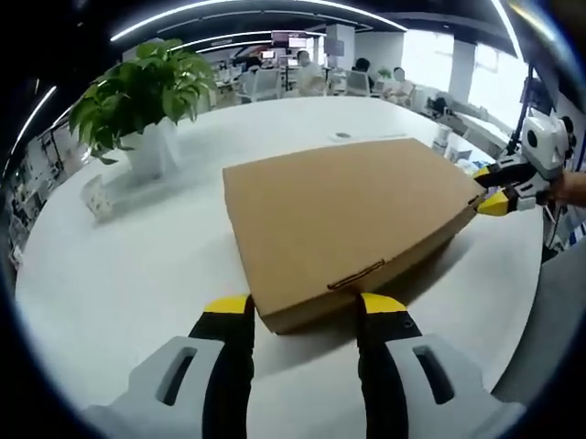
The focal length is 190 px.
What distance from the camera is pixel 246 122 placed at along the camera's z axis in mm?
591

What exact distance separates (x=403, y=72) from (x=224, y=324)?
4649 millimetres

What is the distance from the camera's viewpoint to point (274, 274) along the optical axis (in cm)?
10.9

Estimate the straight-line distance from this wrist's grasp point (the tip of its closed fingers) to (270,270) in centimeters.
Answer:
2.6

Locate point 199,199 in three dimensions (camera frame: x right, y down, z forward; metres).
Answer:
(-0.172, -0.023, 0.298)

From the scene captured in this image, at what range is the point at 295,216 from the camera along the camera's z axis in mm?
142

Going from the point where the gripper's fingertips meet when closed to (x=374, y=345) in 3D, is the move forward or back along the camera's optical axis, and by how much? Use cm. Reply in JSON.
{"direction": "back", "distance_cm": 6.6}

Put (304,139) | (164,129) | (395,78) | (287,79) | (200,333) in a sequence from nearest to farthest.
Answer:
(200,333)
(164,129)
(304,139)
(287,79)
(395,78)

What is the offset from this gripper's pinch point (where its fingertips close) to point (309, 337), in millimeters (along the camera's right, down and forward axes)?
(10, 65, 31)

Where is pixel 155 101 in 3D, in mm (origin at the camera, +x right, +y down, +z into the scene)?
(-272, -208, 241)

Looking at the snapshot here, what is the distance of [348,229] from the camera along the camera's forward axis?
13.2 centimetres

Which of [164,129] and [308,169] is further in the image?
[164,129]

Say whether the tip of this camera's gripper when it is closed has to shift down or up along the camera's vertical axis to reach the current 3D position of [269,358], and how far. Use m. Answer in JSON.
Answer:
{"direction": "down", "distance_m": 0.081}

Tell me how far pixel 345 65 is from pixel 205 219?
5.828 meters

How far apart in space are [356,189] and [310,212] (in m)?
0.050

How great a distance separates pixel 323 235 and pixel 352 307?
0.100 meters

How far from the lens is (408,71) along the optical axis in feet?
12.013

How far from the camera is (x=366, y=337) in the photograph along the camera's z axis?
6.5 cm

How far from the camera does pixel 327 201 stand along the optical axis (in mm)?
152

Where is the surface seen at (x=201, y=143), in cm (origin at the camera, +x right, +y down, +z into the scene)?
(-28.3, -20.1, 48.0)

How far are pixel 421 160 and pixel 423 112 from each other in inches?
204.56

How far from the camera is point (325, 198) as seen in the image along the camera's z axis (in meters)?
0.155

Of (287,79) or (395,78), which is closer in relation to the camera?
(287,79)

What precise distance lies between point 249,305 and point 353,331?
11.8 centimetres

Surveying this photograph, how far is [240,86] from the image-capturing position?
222.1 centimetres

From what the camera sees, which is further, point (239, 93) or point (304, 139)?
point (239, 93)

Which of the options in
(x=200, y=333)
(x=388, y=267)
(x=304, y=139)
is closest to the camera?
(x=200, y=333)
